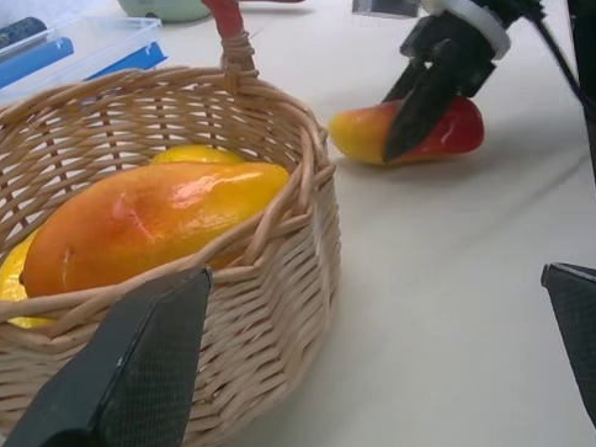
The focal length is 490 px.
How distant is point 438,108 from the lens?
12.57 inches

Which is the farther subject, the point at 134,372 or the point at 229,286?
the point at 229,286

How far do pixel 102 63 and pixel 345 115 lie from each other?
0.347 m

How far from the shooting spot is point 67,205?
0.721ft

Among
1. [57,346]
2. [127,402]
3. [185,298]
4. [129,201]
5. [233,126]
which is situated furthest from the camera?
[233,126]

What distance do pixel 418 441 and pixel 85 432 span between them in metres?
0.174

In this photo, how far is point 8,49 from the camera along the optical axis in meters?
0.556

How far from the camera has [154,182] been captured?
207mm

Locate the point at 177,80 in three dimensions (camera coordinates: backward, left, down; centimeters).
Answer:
(-29.7, 7.1, -8.5)

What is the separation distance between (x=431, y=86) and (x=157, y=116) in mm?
175

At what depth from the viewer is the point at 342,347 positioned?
239mm

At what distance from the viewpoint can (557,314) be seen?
0.097 metres

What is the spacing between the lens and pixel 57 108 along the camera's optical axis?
0.279 m

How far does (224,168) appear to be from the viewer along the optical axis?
0.215 meters

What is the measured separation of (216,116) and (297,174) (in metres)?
0.139

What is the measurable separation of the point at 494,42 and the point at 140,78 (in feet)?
0.722

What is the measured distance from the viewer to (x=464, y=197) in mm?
329

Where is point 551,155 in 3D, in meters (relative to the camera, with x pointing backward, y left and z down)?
(-0.356, -0.190, -0.051)

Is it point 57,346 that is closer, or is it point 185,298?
point 185,298

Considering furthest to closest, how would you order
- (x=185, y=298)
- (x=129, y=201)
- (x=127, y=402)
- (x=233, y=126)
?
(x=233, y=126)
(x=129, y=201)
(x=185, y=298)
(x=127, y=402)

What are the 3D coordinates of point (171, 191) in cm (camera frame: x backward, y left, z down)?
(-20.3, 5.2, -1.3)

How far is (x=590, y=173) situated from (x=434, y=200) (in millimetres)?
117

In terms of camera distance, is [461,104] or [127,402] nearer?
[127,402]
